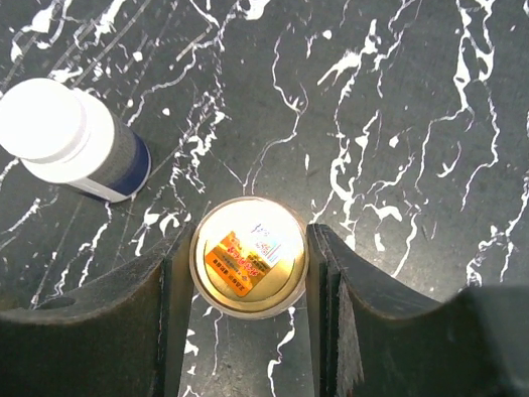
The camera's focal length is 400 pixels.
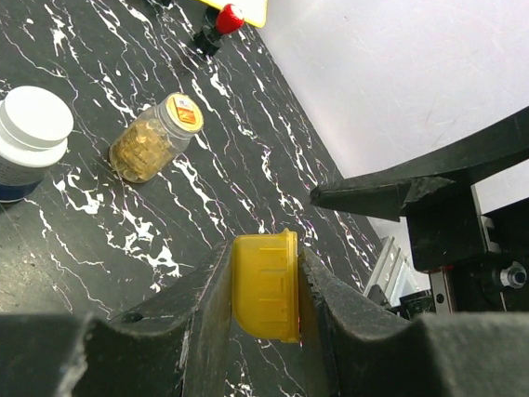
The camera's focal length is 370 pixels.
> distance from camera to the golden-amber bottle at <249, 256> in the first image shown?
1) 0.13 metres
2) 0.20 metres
1) 0.13 metres
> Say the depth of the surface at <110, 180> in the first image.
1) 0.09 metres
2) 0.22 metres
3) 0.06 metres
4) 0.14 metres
2) 0.22 metres
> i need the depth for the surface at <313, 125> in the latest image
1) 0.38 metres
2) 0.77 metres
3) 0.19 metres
2) 0.77 metres
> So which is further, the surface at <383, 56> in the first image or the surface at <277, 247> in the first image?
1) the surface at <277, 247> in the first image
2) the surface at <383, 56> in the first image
2) the surface at <383, 56> in the first image
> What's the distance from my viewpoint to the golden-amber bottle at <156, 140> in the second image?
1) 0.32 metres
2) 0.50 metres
1) 0.32 metres
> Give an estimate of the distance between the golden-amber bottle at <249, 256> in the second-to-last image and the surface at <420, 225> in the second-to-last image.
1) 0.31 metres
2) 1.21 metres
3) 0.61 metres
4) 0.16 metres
4) 0.16 metres
